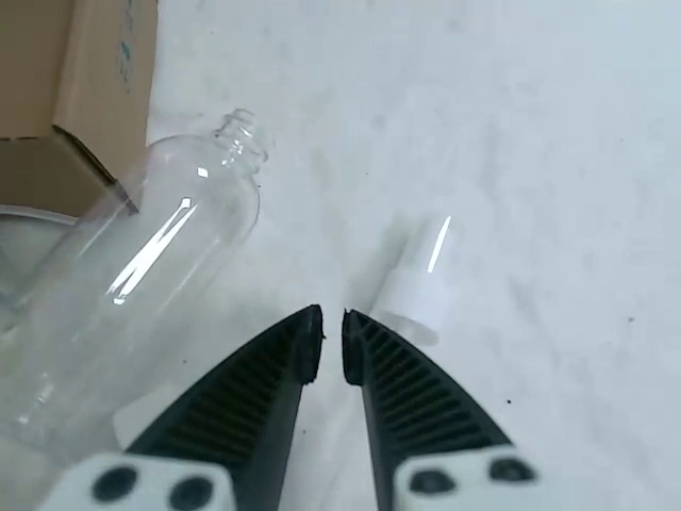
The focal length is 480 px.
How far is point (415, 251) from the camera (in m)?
0.174
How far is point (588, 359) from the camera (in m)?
0.175
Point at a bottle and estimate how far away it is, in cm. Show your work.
Position in the image: (108, 298)
Opposite edges: (10, 433), (256, 125)
Apparent size = sqrt((256 - 10)^2 + (433 - 125)^2) = 394 px
Real size ≈ 13.7 cm
Depth = focal length * real size / apparent size = 480 * 13.7 / 394 = 16.7 cm
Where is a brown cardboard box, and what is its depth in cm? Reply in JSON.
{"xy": [77, 58], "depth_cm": 13.7}
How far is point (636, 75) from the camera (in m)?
0.221
